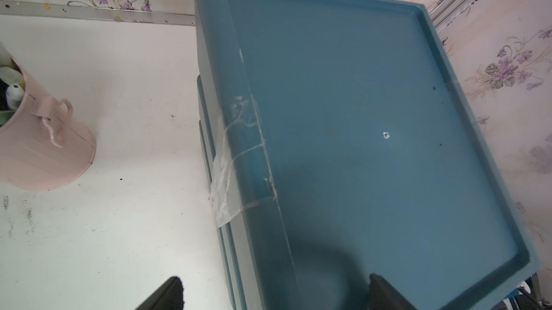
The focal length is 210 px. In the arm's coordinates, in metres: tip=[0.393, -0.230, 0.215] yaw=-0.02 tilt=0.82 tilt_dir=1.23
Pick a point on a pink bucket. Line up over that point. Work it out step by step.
Pink bucket: pixel (41, 149)
Where the gripper would land: (278, 286)
Offset right in the picture ≈ -0.184 m
Offset up in the picture ≈ 0.094 m
Picture right, in the arm's axes = (cos(yaw), sin(yaw)) = (cos(-0.02), sin(-0.02)) = (1.000, -0.020)
Picture up, in the arm's axes = (-sin(yaw), cos(yaw)) = (0.020, 1.000)
Move = offset right · picture right + offset up · picture up = -0.184 · (1.000, -0.020) + 0.094 · (0.020, 1.000) = (-0.182, 0.098) m
Target = tip + move = (0.393, -0.230) + (-0.182, 0.098) = (0.211, -0.132) m
Length of the move = √((-0.182)² + 0.098²) = 0.207 m
Lined up to begin with (within 0.02 m)? 0.207 ≥ 0.02, so no
